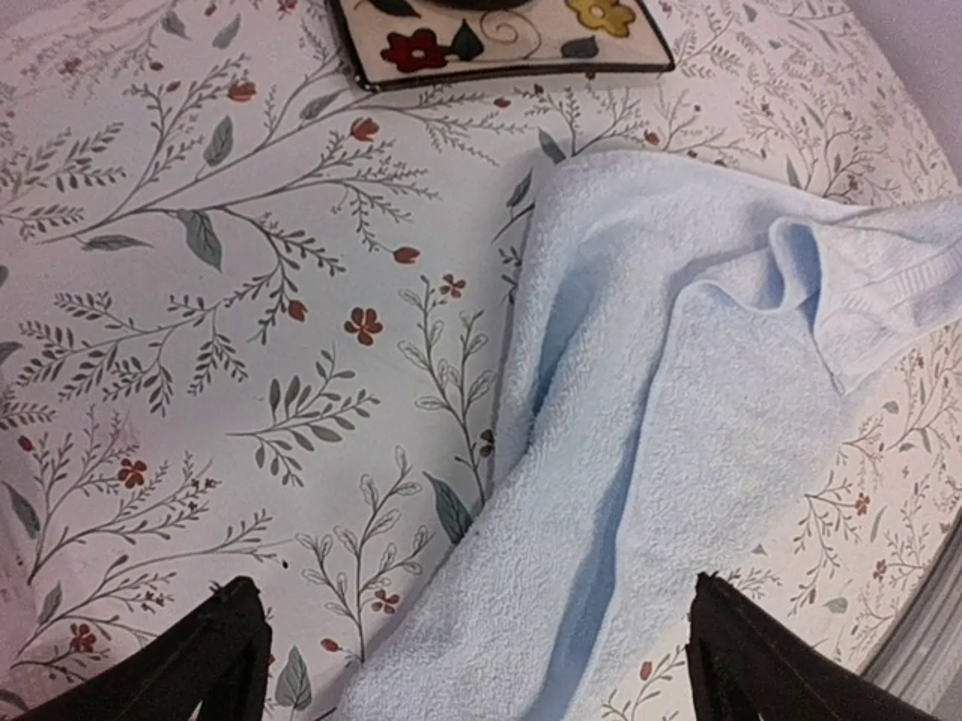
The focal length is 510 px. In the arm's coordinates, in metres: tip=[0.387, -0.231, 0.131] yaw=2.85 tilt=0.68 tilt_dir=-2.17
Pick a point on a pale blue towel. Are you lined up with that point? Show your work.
Pale blue towel: pixel (710, 311)
Where the gripper would land if it went straight down: (409, 527)
Offset right in the picture ~ 0.165 m
Offset up in the picture ~ 0.108 m
Picture right, in the arm's axes = (cos(yaw), sin(yaw)) = (cos(2.85), sin(2.85)) = (-0.958, 0.287)
Picture up, in the arm's axes = (-sin(yaw), cos(yaw)) = (-0.287, -0.958)
Move = offset right * picture right + offset up * picture up = 0.165 * (-0.958, 0.287) + 0.108 * (-0.287, -0.958) = (-0.189, -0.056) m
Goal = tip + move = (0.387, -0.231) + (-0.189, -0.056) = (0.198, -0.287) m
Distance to move = sqrt((-0.189)**2 + (-0.056)**2) = 0.197 m
Lined up (within 0.02 m)? 0.197 >= 0.02, so no
